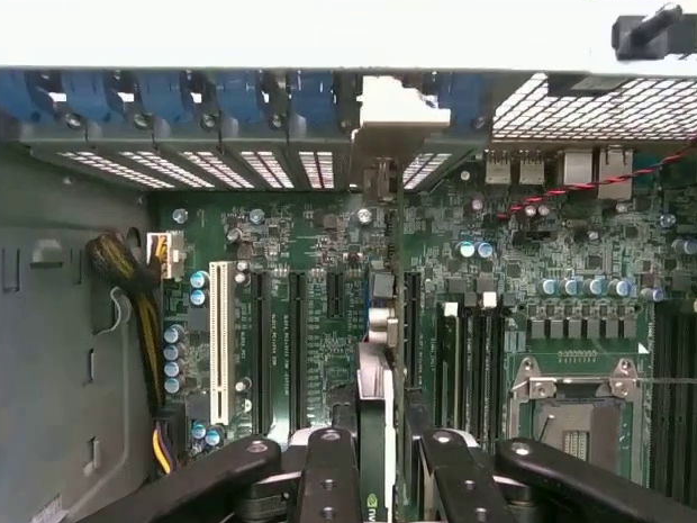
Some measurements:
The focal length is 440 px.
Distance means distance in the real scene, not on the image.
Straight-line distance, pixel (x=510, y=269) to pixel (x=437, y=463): 170 mm.
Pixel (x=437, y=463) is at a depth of 93 mm.
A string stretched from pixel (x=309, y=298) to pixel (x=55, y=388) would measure 121 mm.
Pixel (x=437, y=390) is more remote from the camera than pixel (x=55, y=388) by 80 mm.
